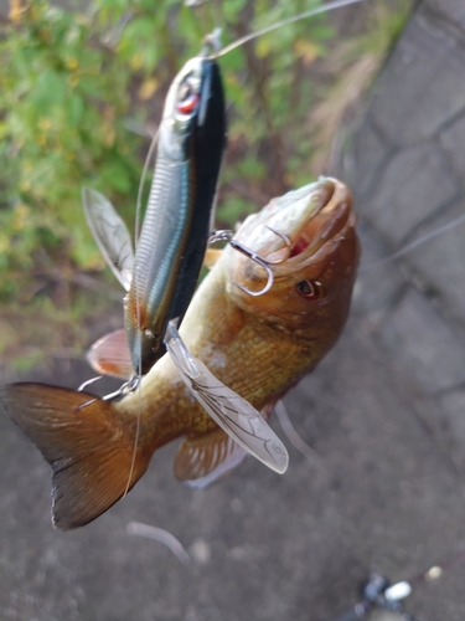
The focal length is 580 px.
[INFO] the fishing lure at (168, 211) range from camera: 17.4 cm
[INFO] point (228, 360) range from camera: 24.1 cm
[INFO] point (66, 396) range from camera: 22.2 cm
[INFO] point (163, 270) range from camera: 17.9 cm
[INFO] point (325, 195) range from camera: 21.1 cm
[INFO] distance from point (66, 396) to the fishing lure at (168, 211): 9.0 cm
